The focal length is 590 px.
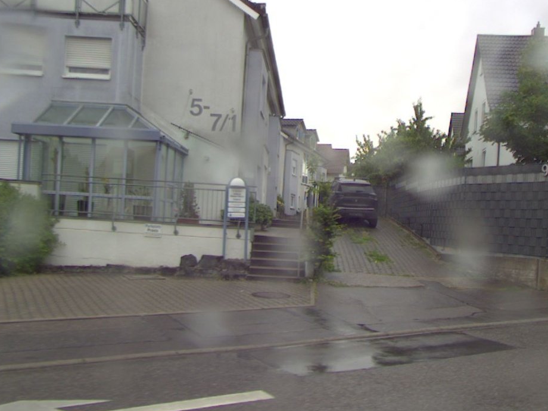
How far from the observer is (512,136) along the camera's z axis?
48.0 feet

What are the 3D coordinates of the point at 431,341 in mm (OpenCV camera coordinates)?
(2055, 1692, 7520)

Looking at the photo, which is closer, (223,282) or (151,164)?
(223,282)

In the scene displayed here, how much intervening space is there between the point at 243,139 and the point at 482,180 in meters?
7.57

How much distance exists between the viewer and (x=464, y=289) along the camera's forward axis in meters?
12.0

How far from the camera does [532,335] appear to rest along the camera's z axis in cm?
813

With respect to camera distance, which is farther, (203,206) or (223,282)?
(203,206)

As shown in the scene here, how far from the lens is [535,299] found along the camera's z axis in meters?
11.2

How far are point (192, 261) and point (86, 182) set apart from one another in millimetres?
3644

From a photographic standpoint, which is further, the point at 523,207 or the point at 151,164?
the point at 151,164

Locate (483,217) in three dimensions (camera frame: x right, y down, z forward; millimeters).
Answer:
(5193, 277, 14325)

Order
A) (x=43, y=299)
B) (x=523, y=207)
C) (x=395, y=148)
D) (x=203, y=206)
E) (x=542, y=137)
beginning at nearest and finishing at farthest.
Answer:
(x=43, y=299), (x=523, y=207), (x=542, y=137), (x=203, y=206), (x=395, y=148)

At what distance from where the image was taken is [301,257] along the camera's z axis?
12.6 m

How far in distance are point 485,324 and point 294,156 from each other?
40.1m

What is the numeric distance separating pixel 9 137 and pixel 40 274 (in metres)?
6.07

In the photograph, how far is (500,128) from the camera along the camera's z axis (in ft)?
47.6

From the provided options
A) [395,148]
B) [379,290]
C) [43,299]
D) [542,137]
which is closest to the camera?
[43,299]

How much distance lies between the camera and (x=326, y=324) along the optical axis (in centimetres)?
1273

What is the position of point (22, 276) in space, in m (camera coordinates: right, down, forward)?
(-5.08, 1.39, 11.96)

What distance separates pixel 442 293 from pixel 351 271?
93.9 inches

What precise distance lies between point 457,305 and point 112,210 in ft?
33.2

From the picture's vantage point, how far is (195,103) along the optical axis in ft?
58.6

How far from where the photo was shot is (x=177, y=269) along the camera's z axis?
44.6 ft
